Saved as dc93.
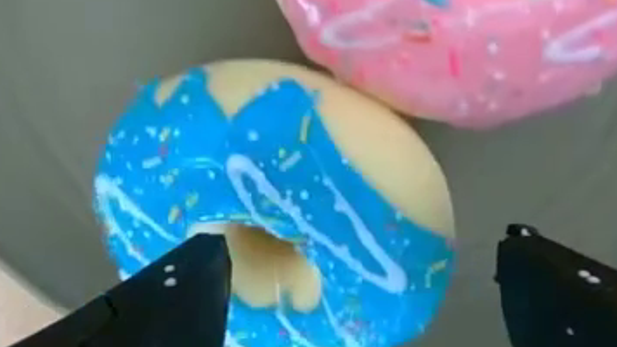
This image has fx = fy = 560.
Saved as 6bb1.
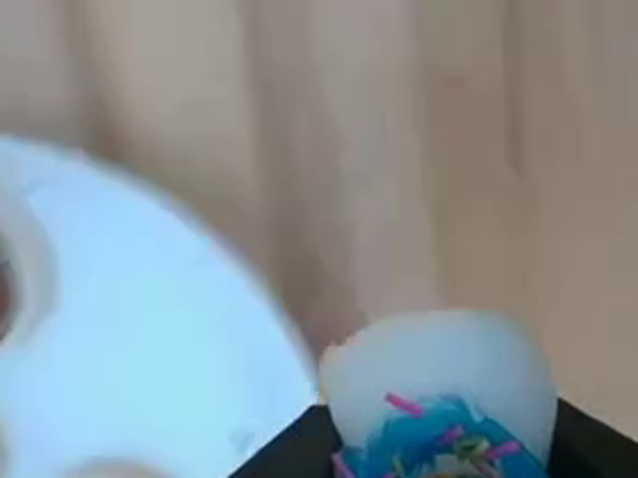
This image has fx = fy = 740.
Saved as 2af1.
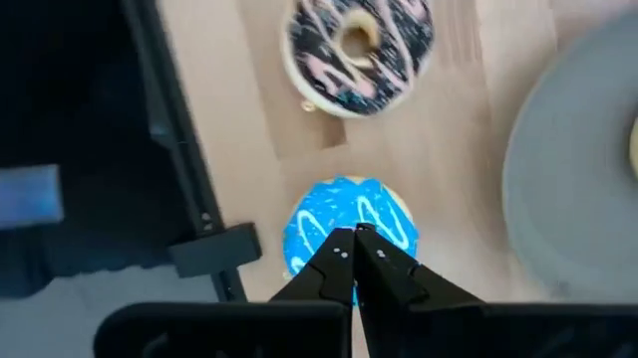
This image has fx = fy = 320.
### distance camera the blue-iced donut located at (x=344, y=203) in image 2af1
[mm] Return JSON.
{"answer_mm": 186}

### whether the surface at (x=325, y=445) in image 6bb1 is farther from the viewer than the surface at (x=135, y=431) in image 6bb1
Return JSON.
{"answer": false}

